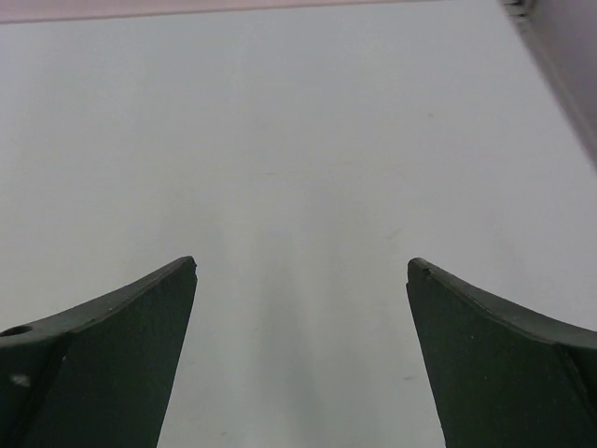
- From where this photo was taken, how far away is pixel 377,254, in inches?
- 14 in
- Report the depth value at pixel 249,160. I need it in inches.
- 17 in
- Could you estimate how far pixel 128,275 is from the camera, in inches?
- 14 in
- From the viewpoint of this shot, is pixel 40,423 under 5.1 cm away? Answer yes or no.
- No
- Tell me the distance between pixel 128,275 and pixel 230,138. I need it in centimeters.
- 19 cm
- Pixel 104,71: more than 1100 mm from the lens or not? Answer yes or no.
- No
